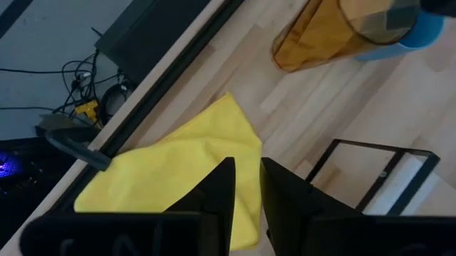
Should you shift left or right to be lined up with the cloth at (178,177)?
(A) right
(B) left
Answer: B
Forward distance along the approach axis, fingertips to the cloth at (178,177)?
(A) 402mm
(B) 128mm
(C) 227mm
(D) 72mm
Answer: C
